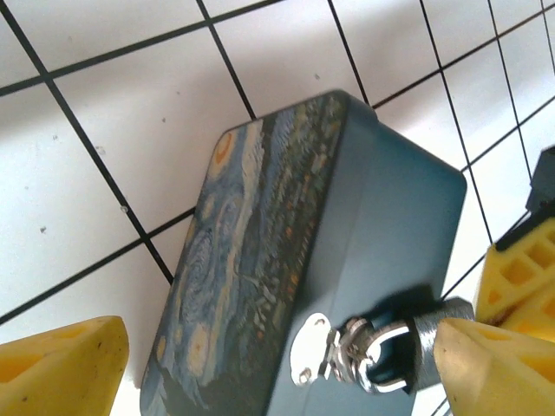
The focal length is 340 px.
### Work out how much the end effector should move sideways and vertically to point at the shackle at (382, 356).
3.8 cm right; 3.1 cm down.

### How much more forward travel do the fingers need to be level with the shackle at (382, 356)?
Approx. 1.9 cm.

